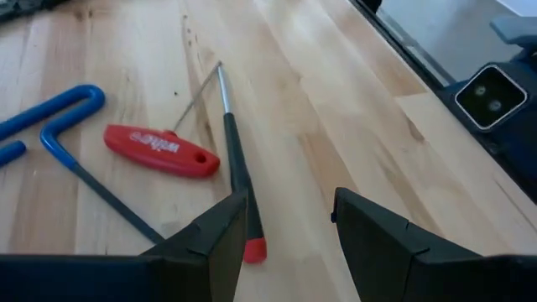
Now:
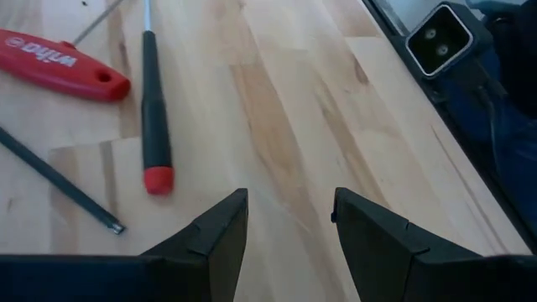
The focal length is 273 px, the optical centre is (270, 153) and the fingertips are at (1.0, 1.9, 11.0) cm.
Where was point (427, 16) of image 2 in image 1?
[474, 75]
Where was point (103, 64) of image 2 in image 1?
[198, 146]
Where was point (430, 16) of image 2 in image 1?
[478, 75]
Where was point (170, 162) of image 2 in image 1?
[262, 234]
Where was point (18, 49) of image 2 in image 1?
[138, 142]
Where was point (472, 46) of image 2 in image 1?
[528, 102]
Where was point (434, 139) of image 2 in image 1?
[501, 193]
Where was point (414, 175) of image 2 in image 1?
[486, 232]
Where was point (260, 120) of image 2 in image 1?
[330, 185]
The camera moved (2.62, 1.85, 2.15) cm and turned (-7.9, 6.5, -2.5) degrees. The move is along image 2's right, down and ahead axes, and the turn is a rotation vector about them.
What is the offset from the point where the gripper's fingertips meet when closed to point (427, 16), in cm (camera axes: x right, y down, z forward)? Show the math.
Match in image 1: (474, 75)
Lens distortion: small
Without the rotation = (474, 75) rotated by (7.9, -6.5, 2.5) degrees = (441, 48)
Shift in y = 48 − 16 = 32 px
Pixels from centre = 48 − 153 = -105 px
Depth = (focal length × move down − pixels from centre × move ahead) / shift = (273 × 1.85 − (-105) × 2.15) / 32 = (505.05 − (-225.75)) / 32 = 730.8 / 32 = 22.8 cm
Right of the camera ≈ 13.3 cm
Down from the camera ≈ -11.6 cm
From the fingertips = (right, down, depth) − fingertips = (13.3, -11.6, 22.8) − (1.0, 1.9, 11.0) = (12.3, -13.5, 11.8) cm
Between the fingers? no
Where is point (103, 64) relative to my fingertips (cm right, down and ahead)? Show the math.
Match in image 1: (198, 146)
Lens distortion: small
Without the rotation = (198, 146) rotated by (7.9, -6.5, 2.5) degrees = (164, 103)
Shift in x = 164 − 103 = 61 px
Pixels from centre = 164 − 270 = -106 px
Depth = (focal length × move right − pixels from centre × move ahead) / shift = (273 × 2.62 − (-106) × 2.15) / 61 = (715.26 − (-227.9)) / 61 = 943.16 / 61 = 15.5 cm
Right of the camera = (x − centre x) × depth / focal length = (103 − 270) × 15.5 / 273 = -9.5 cm
Down from the camera = (y − centre y) × depth / focal length = (64 − 153) × 15.5 / 273 = -5.1 cm
From the fingertips = (right, down, depth) − fingertips = (-9.5, -5.1, 15.5) − (1.0, 1.9, 11.0) = (-10.5, -7.0, 4.5) cm
Between the fingers? no
